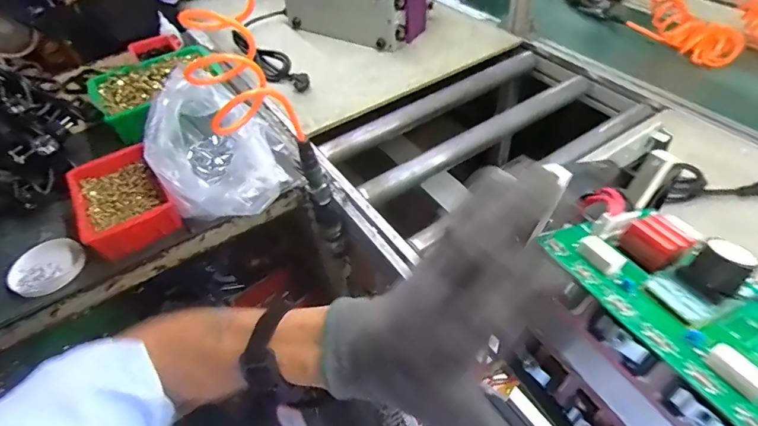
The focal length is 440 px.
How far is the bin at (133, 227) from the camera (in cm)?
71.4
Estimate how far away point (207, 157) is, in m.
0.665
